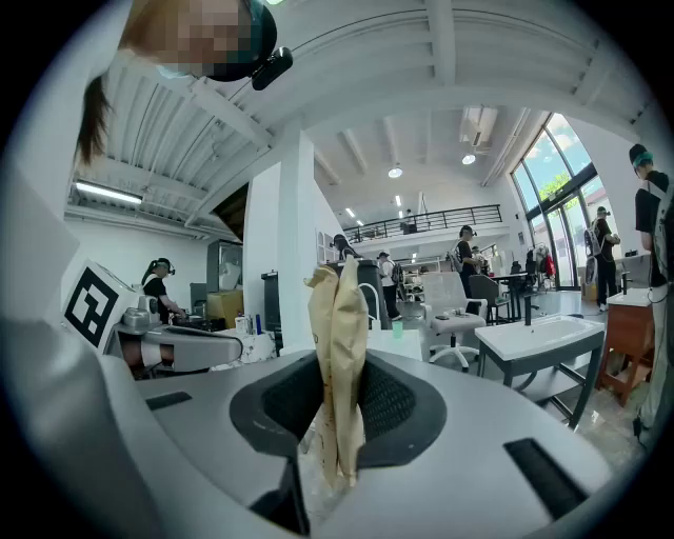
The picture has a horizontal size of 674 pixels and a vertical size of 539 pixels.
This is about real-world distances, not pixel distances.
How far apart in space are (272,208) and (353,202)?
4.73 m

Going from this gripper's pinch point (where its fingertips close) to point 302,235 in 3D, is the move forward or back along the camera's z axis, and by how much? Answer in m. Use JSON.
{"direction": "forward", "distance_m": 1.032}

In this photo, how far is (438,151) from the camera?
4170 millimetres

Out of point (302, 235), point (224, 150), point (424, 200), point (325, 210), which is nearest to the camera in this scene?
point (302, 235)

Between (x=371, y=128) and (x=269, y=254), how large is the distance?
4.84m

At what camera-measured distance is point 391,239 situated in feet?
18.87

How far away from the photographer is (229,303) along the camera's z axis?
1577 mm

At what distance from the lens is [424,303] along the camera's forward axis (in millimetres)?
1505

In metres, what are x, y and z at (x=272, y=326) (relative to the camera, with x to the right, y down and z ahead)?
(-0.723, 0.607, 1.575)

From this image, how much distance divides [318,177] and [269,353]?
6202 mm

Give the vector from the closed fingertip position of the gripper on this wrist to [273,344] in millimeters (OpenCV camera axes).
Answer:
(-525, 545, 1045)

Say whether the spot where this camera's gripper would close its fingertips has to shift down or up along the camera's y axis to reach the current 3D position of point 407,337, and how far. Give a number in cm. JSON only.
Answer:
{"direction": "down", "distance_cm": 35.6}

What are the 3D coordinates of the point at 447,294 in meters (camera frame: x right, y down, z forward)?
(1.122, 0.252, 1.474)

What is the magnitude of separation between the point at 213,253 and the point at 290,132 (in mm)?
2149

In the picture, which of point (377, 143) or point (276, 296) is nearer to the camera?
point (276, 296)

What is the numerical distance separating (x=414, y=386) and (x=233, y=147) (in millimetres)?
2490

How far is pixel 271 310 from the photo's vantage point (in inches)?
62.23

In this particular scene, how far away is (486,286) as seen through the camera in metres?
1.51

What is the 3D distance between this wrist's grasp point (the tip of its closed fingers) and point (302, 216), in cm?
117.8

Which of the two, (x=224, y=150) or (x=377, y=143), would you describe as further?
(x=377, y=143)

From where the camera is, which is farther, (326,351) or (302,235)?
(302,235)

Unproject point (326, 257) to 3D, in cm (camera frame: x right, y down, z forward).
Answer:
(-23.2, -23.2, 285.5)

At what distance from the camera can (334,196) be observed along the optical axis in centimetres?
630.9

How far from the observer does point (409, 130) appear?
365.5 centimetres

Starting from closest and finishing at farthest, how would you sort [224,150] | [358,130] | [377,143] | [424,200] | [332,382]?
[332,382]
[224,150]
[358,130]
[377,143]
[424,200]

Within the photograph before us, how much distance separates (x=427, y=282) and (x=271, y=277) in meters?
1.64

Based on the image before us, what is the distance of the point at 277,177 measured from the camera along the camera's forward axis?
2153 mm
